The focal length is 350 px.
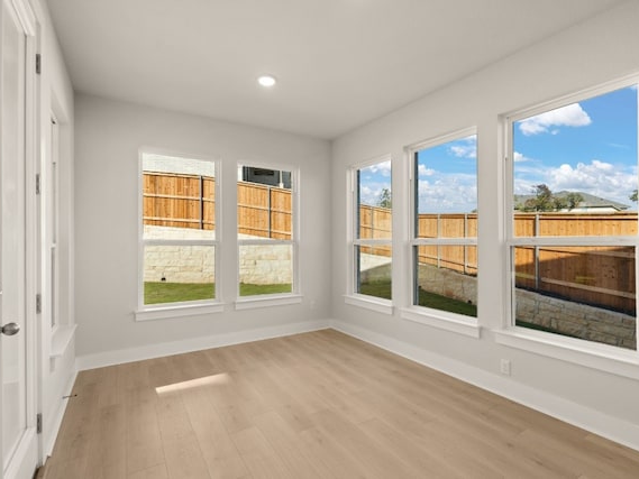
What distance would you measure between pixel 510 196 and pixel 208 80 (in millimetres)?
2847

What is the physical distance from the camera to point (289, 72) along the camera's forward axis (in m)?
3.08

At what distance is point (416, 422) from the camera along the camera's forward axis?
2.42m

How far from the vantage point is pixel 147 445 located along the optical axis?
2.19 metres

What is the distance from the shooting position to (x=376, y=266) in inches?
174

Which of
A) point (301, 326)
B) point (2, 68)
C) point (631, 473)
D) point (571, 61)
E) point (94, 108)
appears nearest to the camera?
point (2, 68)

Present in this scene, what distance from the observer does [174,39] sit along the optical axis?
2.60 m

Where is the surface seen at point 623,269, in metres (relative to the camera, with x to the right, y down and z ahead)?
(2.00, 0.20, 2.25)

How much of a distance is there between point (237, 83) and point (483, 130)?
2.26m

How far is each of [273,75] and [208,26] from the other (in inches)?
30.5

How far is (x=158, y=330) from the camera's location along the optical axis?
386 centimetres

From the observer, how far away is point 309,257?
489 cm

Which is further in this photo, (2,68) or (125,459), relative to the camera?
(125,459)

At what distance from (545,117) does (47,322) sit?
12.2ft

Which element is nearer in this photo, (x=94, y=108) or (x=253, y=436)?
(x=253, y=436)

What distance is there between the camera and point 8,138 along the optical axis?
1.64 m

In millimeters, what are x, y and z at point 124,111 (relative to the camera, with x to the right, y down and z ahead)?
(-2036, -1337, 3693)

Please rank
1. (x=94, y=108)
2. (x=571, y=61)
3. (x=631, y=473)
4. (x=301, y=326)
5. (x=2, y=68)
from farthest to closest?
(x=301, y=326) → (x=94, y=108) → (x=571, y=61) → (x=631, y=473) → (x=2, y=68)

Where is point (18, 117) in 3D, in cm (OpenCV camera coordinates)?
(-150, -61, 178)

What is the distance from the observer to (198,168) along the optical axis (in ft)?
13.7

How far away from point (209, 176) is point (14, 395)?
296 centimetres

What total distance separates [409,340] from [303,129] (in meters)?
2.91

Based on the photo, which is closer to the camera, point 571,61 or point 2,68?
point 2,68
